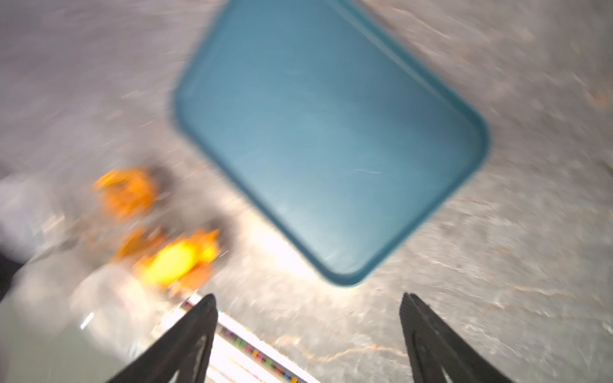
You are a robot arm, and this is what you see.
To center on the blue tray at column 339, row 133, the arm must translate right.
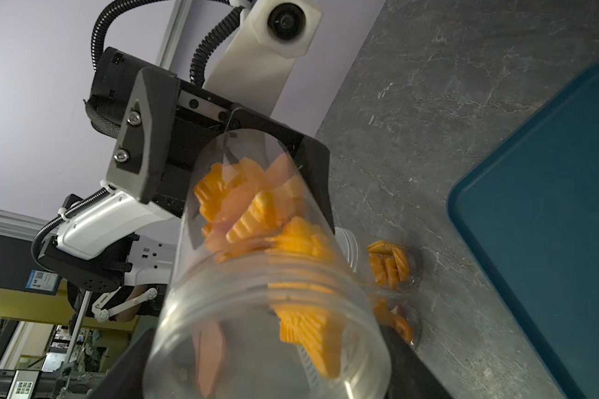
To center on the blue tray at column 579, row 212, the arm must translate right.
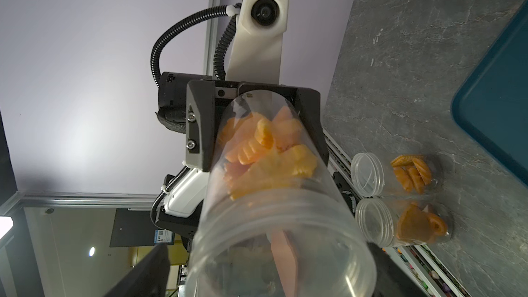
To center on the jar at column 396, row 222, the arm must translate right.
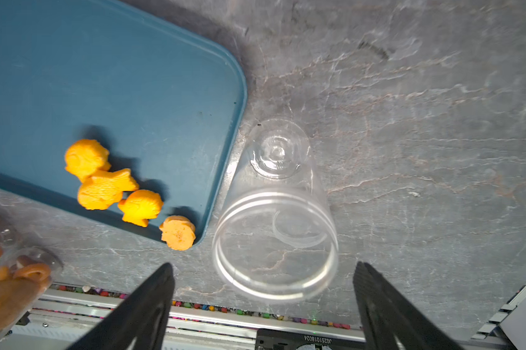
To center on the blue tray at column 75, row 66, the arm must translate left.
